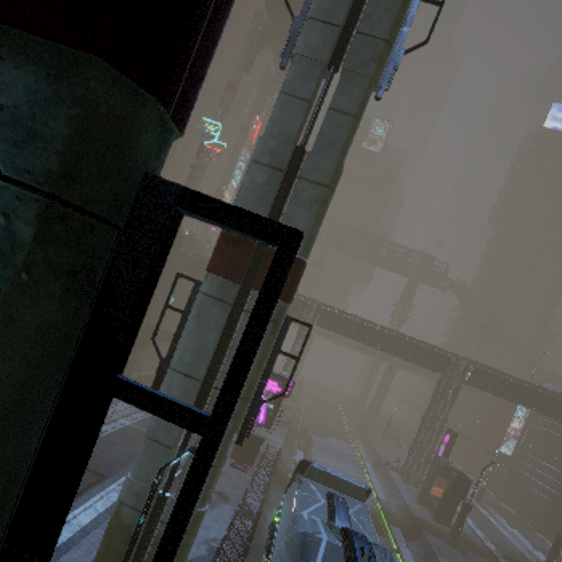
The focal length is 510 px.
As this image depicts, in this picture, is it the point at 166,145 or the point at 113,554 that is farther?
the point at 113,554

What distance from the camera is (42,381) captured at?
6.55 feet

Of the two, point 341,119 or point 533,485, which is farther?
point 533,485

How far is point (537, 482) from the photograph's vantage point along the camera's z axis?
51134 mm

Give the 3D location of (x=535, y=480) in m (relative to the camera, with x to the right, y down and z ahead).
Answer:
(25.14, 20.18, 51.55)

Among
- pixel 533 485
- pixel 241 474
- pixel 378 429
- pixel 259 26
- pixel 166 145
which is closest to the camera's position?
pixel 166 145

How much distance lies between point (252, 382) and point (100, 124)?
1069cm

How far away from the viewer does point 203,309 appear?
12.4 m

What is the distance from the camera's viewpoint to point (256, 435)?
28.8 meters

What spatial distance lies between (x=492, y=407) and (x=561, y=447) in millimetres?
20637

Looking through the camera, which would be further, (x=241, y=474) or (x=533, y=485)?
(x=533, y=485)

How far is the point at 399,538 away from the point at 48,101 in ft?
107

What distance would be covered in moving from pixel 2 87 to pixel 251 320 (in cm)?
129

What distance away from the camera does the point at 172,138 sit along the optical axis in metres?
2.44

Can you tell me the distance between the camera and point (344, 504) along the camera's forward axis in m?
14.1

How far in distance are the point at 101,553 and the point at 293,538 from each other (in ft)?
17.8

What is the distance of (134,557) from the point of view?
38.3 feet

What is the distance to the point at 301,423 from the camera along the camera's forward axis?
197ft

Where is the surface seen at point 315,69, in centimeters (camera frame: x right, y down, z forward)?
(73, -491, 1303)

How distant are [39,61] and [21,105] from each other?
172 millimetres

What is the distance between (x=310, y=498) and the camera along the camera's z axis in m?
16.3

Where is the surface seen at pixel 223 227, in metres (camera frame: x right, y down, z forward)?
(-0.25, -0.22, 2.21)

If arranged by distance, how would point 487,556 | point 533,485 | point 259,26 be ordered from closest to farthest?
1. point 487,556
2. point 533,485
3. point 259,26
